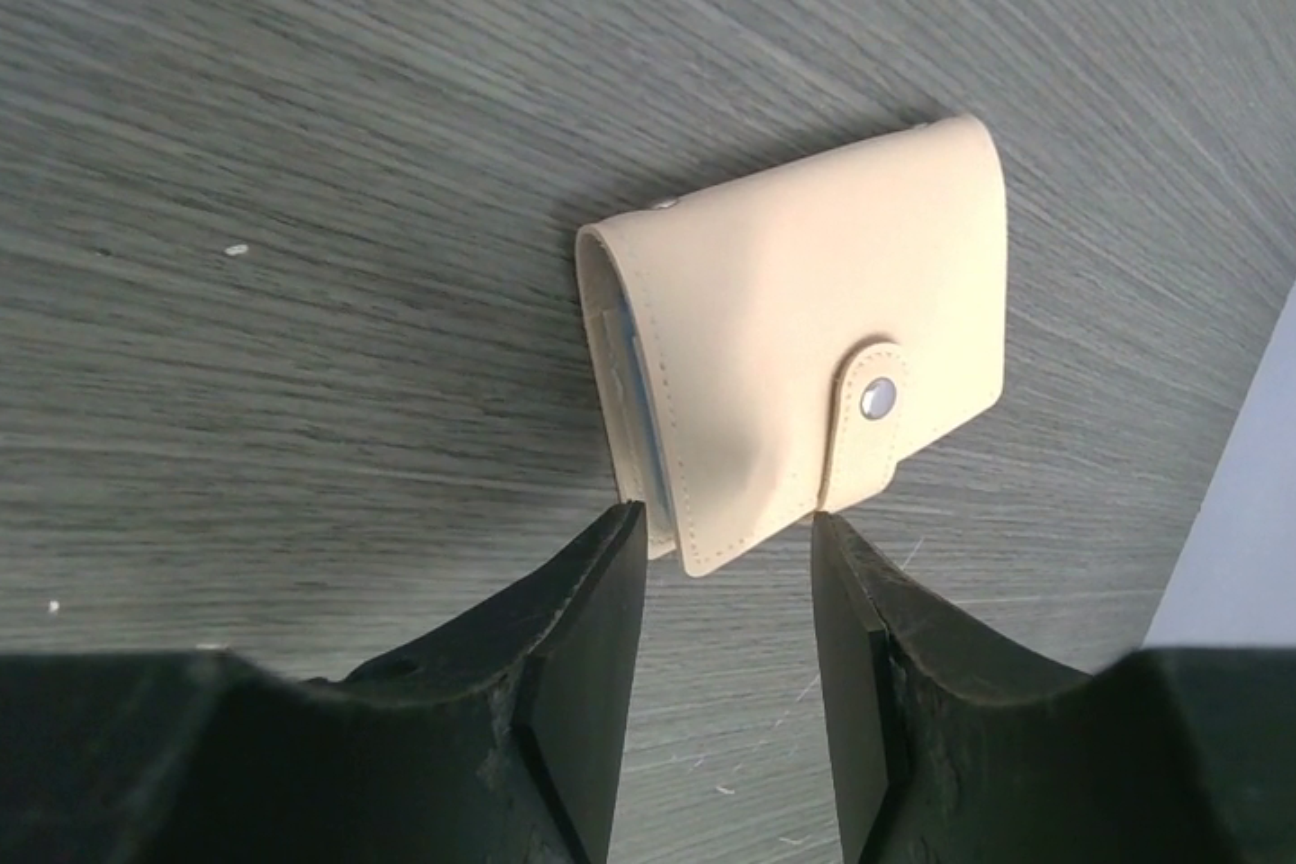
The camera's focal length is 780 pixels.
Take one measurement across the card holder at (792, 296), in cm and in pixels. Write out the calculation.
Actual size: about 7.8 cm
Opposite edges: (762, 173), (862, 500)
Apparent size = sqrt((862 - 762)^2 + (500 - 173)^2) = 342 px
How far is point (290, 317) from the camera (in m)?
0.121
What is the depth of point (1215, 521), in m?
0.416
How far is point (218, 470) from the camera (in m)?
0.121
